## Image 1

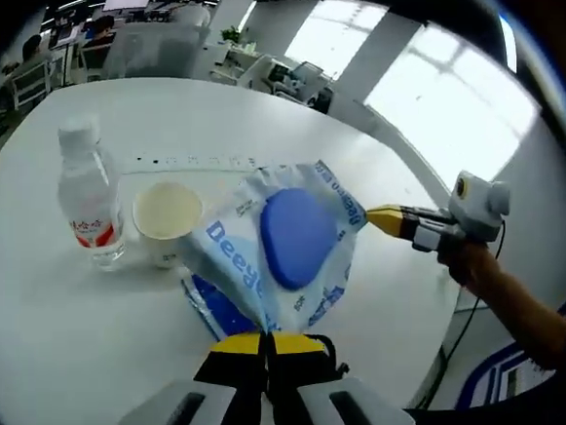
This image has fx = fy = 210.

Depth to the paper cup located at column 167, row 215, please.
185 mm.
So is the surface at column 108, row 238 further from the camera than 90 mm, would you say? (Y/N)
Y.
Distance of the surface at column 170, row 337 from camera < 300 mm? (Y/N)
Y.
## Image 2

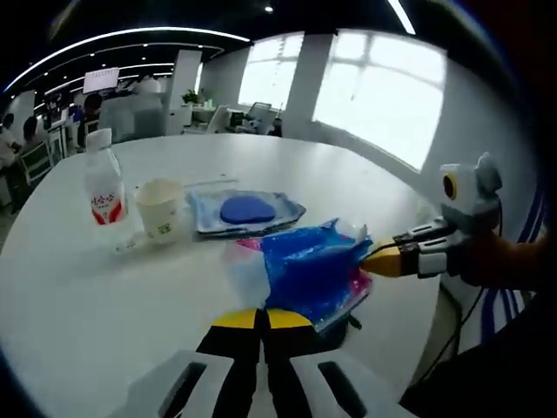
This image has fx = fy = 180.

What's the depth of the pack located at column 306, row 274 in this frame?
124 mm.
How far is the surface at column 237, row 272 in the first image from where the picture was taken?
106 mm.
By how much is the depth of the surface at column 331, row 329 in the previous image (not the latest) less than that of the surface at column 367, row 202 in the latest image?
245 mm.
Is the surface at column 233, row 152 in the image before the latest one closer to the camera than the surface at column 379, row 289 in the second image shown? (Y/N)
N.
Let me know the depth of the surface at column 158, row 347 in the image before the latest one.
155 mm.
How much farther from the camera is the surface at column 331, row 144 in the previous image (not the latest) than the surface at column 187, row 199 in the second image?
260 mm.
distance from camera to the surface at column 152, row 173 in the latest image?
418 mm.
